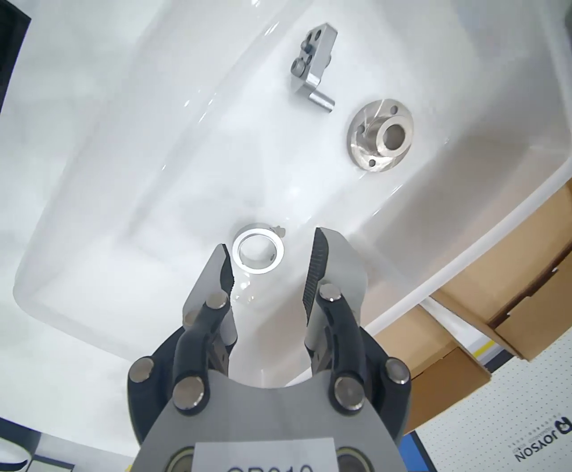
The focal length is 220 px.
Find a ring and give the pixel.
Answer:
[258, 250]

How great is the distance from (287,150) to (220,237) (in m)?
0.103

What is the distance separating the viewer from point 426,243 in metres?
0.160

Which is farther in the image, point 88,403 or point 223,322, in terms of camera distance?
point 88,403

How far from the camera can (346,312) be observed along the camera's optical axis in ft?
0.251

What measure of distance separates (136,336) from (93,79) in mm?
263

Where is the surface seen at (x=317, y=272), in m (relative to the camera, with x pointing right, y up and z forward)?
(0.018, -0.019, 0.100)

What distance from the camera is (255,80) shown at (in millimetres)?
163

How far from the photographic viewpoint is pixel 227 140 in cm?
17.8

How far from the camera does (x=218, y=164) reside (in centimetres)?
18.5

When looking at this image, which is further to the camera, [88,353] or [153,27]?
[88,353]

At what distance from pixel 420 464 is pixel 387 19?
244.2 centimetres

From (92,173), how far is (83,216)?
0.042 meters

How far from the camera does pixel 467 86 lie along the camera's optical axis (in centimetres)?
17.9

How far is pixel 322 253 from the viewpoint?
0.105m

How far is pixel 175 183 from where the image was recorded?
18.8 cm

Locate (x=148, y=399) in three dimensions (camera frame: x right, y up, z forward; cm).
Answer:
(-3.6, -4.7, 5.9)

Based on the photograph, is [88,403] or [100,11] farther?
[88,403]
